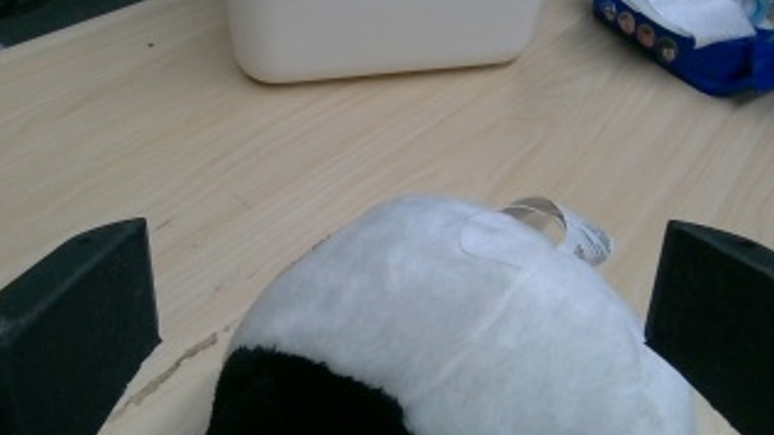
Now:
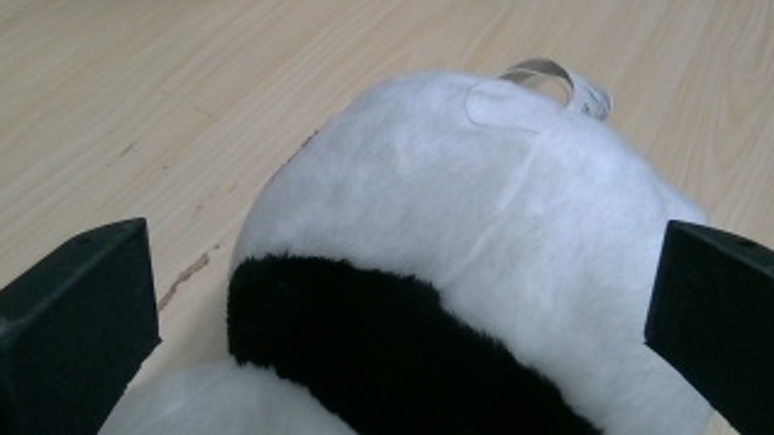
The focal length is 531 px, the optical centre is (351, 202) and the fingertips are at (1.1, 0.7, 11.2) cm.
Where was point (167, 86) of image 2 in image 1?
[211, 171]
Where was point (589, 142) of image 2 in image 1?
[571, 284]
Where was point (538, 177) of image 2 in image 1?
[514, 311]
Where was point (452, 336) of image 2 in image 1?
out of view
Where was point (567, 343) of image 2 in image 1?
out of view
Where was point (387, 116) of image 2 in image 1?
[388, 233]
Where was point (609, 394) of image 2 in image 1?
out of view
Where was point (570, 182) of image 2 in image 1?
[544, 320]
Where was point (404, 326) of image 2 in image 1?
out of view
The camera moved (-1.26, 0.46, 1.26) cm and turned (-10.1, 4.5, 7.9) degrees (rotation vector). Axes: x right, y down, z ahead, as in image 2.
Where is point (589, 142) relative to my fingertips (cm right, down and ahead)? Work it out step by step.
Match in image 1: (571, 284)
Lens distortion: small
Corrected for the turn = (571, 284) rotated by (10.1, -4.5, -7.9) degrees = (525, 162)
Parallax in x = 525 - 589 = -64 px
Pixels from centre = 525 - 351 = 174 px
Depth = (focal length * move right - pixels from centre * move ahead) / parallax = (531 * (-1.26) - 174 * 1.26) / (-64) = (-669.06 - 219.24) / (-64) = -888.3 / (-64) = 13.9 cm
Right of the camera = (x - centre x) * depth / focal length = (589 - 351) * 13.9 / 531 = 6.2 cm
Down from the camera = (y - centre y) * depth / focal length = (142 - 202) * 13.9 / 531 = -1.6 cm
Offset = (right, down, depth) - fingertips = (6.2, -1.6, 13.9) - (1.1, 0.7, 11.2) = (5.1, -2.3, 2.7) cm
If I closed now, would that point be between the fingertips? no
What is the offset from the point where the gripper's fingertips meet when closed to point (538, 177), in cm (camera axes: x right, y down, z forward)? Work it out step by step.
Match in image 1: (514, 311)
Lens distortion: small
Corrected for the turn = (514, 311) rotated by (10.1, -4.5, -7.9) degrees = (474, 195)
Parallax in x = 474 - 538 = -64 px
Pixels from centre = 474 - 351 = 123 px
Depth = (focal length * move right - pixels from centre * move ahead) / parallax = (531 * (-1.26) - 123 * 1.26) / (-64) = (-669.06 - 154.98) / (-64) = -824.04 / (-64) = 12.9 cm
Right of the camera = (x - centre x) * depth / focal length = (538 - 351) * 12.9 / 531 = 4.5 cm
Down from the camera = (y - centre y) * depth / focal length = (177 - 202) * 12.9 / 531 = -0.6 cm
Offset = (right, down, depth) - fingertips = (4.5, -0.6, 12.9) - (1.1, 0.7, 11.2) = (3.4, -1.3, 1.7) cm
If I closed now, would that point be between the fingertips? no
